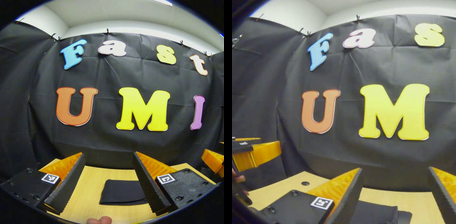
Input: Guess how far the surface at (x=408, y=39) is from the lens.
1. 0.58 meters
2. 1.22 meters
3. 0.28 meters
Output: 1.
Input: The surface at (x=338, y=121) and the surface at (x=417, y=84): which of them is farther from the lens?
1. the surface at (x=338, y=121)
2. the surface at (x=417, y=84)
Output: 1.
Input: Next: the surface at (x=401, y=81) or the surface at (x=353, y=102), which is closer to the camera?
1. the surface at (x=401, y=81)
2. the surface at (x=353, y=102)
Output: 1.
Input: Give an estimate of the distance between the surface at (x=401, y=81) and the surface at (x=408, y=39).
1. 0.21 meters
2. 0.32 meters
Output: 2.
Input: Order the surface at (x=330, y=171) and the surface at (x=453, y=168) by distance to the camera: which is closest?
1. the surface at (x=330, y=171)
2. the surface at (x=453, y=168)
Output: 2.
